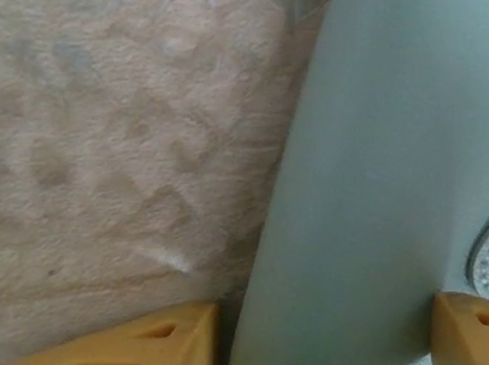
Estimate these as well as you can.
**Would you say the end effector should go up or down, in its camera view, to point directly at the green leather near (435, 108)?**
up

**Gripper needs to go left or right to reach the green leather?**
right

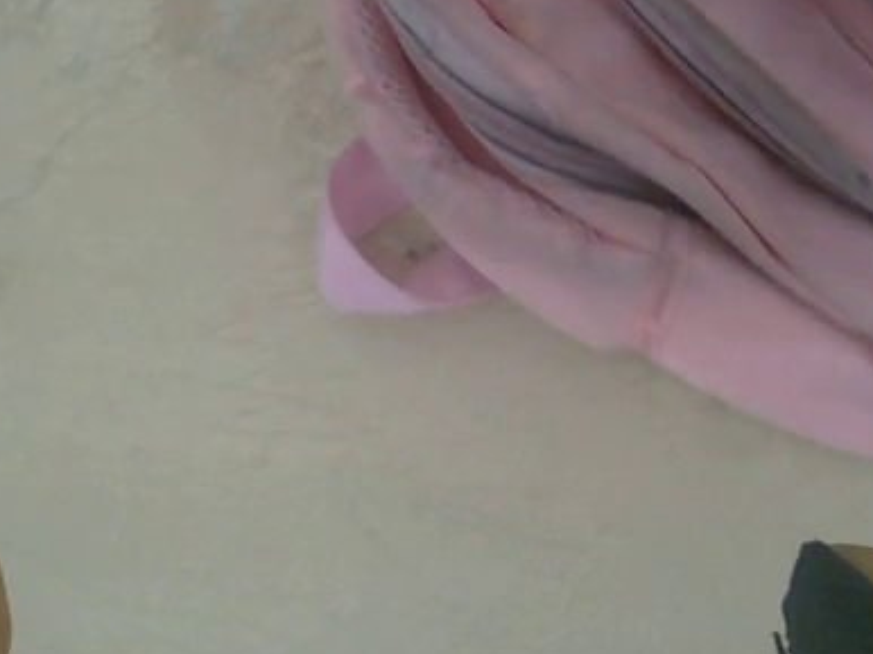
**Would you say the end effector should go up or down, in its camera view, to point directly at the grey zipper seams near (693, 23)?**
up

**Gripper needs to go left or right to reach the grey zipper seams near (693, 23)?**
right

